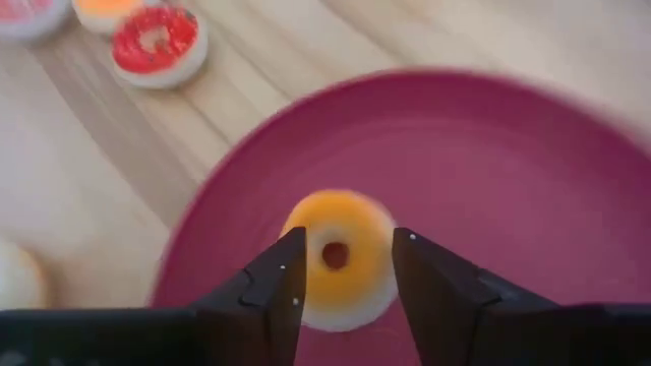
Which half of a mirrored copy of this photo contains the part of the magenta dish at 529,173, right or left? Answer: Left.
Drag the magenta dish at 529,173 horizontally toward the nearest side edge of the frame. Which of its sides is at the front, right or left? Answer: Right.
